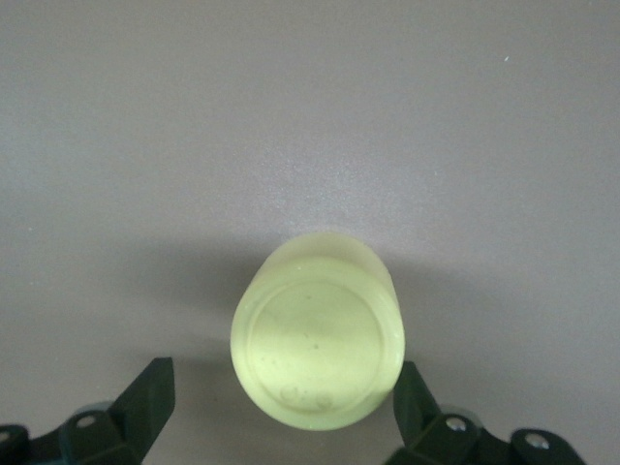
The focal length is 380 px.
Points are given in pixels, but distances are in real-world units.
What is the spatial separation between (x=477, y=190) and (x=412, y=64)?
7.5cm

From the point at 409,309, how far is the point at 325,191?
3.01 inches

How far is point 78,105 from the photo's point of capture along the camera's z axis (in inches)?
8.15

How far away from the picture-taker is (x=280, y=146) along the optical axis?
0.660 ft

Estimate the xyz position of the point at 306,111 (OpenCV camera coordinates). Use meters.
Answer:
(-0.003, -0.065, 0.201)

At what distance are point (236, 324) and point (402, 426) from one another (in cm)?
7.0

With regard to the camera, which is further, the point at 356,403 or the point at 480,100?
the point at 480,100

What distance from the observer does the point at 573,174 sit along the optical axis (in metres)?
0.193

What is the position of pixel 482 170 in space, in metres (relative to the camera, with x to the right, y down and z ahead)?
(0.089, -0.034, 0.196)

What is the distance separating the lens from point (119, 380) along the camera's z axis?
20.4cm

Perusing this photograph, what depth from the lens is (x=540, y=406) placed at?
193 mm

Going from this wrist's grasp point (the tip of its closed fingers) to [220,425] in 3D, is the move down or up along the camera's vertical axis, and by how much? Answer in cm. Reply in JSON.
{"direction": "down", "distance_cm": 4.4}

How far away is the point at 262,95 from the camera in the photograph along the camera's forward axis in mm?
202

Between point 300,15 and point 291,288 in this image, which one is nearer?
point 291,288

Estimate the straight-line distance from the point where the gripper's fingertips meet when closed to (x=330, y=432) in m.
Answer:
0.060

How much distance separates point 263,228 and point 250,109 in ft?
0.211

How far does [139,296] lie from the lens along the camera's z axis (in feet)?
0.670

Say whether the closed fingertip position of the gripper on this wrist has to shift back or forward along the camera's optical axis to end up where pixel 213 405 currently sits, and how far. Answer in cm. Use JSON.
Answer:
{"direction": "forward", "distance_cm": 3.7}

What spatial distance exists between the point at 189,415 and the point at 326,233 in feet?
0.404

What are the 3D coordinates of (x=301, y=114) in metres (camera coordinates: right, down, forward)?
(-0.006, -0.064, 0.201)

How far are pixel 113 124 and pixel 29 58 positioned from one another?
0.203 feet

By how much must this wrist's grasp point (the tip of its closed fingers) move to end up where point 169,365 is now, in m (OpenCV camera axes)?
(-0.045, -0.009, -0.019)

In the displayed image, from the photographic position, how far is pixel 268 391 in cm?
11.8

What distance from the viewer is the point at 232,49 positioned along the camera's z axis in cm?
20.3

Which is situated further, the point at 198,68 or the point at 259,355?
the point at 198,68
